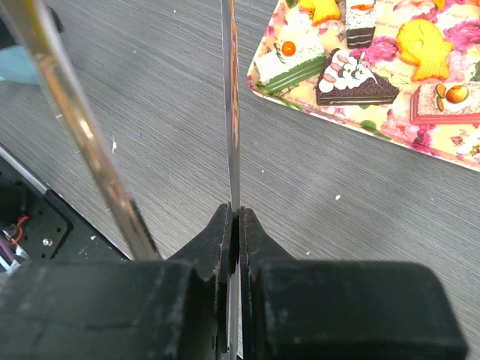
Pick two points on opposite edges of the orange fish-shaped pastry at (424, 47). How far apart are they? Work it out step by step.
Real size ≈ 5.1 cm
Edges: (424, 19), (424, 79)
Apparent size = 79 - 19 = 60 px
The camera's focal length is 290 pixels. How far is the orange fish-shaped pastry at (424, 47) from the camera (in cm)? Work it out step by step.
Depth = focal length × real size / apparent size = 290 × 5.1 / 60 = 24.6 cm
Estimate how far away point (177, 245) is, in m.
0.330
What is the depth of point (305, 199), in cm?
29.5
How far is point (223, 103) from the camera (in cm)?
33.4
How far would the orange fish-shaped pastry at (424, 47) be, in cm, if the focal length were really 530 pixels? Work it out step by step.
Depth = focal length × real size / apparent size = 530 × 5.1 / 60 = 45.0 cm
